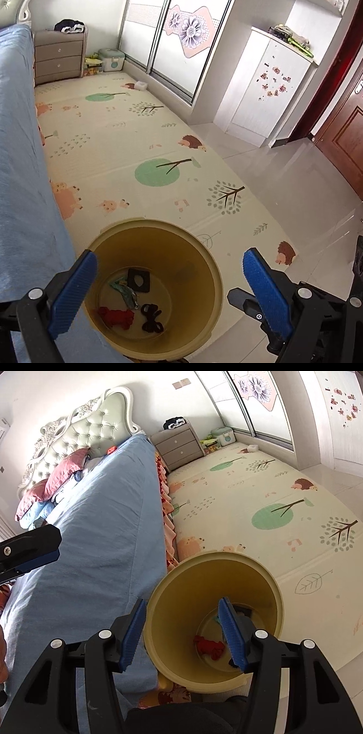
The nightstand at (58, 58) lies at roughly 114.4 centimeters from the camera.
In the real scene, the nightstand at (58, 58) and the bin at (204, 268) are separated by 167.0 centimeters, point to point.
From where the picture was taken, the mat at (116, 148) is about 93.8 centimeters away.
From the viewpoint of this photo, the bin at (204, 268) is 41.6 centimeters away.
